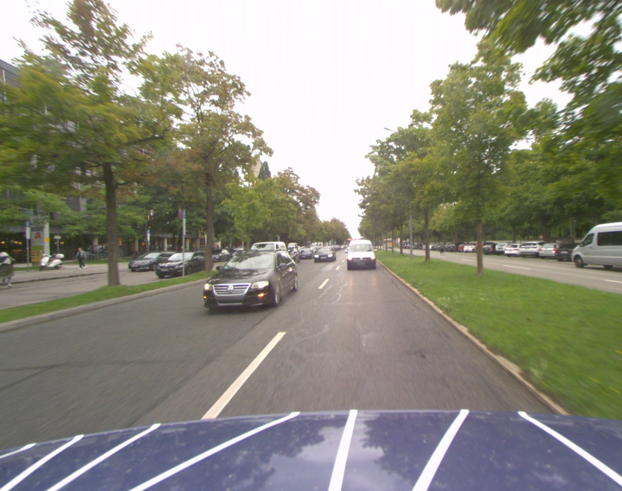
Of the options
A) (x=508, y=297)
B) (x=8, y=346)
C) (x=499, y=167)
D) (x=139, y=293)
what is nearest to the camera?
(x=8, y=346)

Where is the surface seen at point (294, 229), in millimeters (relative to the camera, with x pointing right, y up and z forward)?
(-1808, 2157, 45808)

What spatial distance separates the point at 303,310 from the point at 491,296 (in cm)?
503

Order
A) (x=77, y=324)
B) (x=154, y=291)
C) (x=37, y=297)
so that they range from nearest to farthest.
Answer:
(x=77, y=324) → (x=154, y=291) → (x=37, y=297)

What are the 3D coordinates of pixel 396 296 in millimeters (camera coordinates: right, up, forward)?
(2719, -1579, 9854)

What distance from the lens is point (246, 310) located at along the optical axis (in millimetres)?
7883

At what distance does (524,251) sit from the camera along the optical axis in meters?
30.3

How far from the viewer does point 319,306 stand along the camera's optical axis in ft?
29.1

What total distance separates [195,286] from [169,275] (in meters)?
4.39

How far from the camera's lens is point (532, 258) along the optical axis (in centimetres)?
2985

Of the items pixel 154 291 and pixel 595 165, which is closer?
pixel 154 291

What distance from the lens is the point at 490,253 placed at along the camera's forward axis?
130ft

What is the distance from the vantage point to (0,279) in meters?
17.0

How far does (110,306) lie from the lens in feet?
35.1

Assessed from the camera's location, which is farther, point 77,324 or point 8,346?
point 77,324

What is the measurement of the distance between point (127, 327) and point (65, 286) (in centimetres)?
1339

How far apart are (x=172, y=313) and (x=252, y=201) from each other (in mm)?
15992

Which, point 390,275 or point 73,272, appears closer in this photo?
point 390,275

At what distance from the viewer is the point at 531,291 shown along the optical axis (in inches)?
334

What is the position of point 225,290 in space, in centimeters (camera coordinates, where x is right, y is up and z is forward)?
(-188, -104, 794)

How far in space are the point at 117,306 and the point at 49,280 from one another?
13.6 meters

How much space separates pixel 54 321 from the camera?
29.3 feet

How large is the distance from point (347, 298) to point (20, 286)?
1780 centimetres
